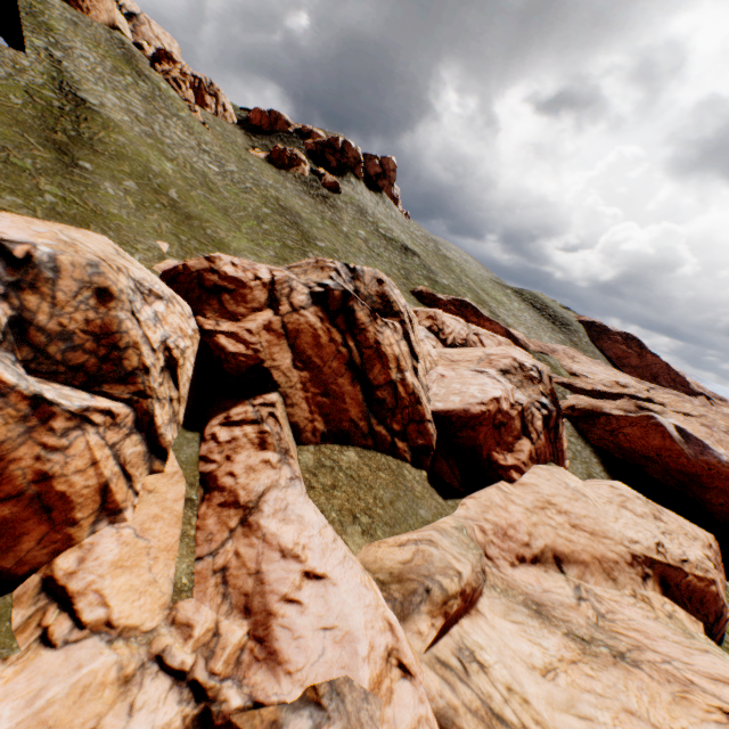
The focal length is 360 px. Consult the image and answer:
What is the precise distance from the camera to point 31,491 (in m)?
9.03

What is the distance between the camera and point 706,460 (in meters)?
32.6

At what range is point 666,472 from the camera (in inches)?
1387

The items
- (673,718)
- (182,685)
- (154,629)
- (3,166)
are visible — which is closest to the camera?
(182,685)

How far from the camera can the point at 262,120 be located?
64.2 meters

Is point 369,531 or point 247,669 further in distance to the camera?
point 369,531

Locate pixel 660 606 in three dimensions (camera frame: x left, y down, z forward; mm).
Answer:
(-14597, 11953, 18000)

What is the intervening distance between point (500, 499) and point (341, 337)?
1258 cm

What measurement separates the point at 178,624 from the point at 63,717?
262 centimetres

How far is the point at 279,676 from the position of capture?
29.8 feet

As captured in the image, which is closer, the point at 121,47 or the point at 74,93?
the point at 74,93

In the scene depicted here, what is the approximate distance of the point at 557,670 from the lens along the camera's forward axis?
12.6m

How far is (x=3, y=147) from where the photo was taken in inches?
872

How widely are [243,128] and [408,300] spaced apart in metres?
45.8

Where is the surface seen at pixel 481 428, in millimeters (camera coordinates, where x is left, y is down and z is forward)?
(-7087, 3906, 22125)

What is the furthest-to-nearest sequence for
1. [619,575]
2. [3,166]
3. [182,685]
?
[3,166]
[619,575]
[182,685]

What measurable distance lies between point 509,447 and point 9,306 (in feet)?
80.2

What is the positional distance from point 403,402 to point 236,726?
48.9 feet

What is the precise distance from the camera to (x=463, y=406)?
2230cm

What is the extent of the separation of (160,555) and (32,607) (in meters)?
2.88

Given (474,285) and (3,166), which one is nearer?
(3,166)

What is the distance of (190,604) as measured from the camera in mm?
10633

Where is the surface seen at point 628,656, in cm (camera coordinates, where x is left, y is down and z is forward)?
(-974, 1080, 1347)
